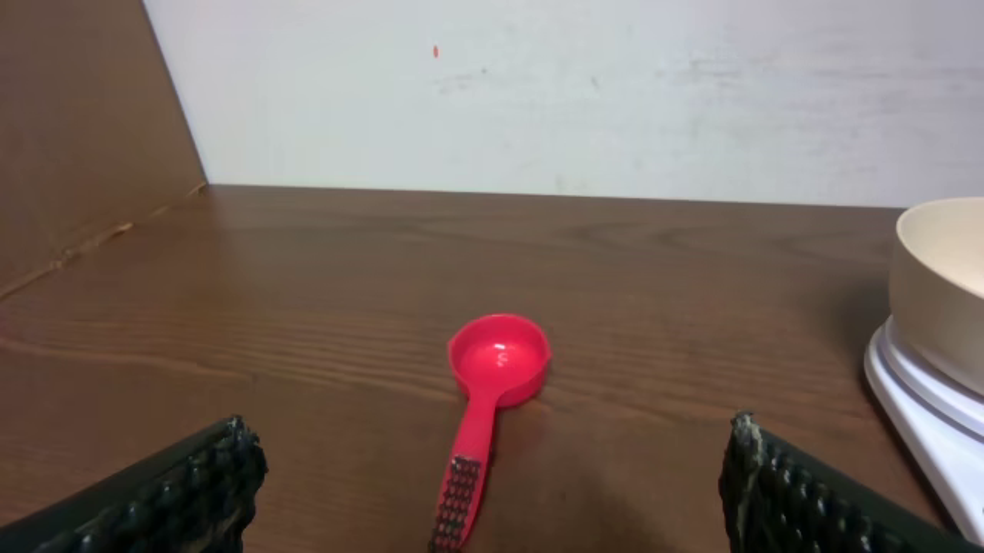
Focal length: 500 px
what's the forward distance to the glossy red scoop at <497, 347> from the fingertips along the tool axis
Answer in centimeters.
21.8 cm
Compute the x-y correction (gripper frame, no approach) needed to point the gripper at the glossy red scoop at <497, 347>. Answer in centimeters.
0.1 cm right, 12.4 cm down
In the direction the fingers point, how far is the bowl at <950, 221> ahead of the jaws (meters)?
0.236 m
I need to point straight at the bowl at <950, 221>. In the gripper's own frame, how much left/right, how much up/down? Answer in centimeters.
29.7 cm right, 3.7 cm down
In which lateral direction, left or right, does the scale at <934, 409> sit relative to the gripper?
right
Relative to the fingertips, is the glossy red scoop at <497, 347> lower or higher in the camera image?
higher
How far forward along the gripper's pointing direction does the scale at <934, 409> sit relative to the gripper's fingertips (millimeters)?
142 mm
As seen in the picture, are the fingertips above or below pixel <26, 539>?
above
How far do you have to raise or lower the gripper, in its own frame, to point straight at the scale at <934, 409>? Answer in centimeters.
11.3 cm down
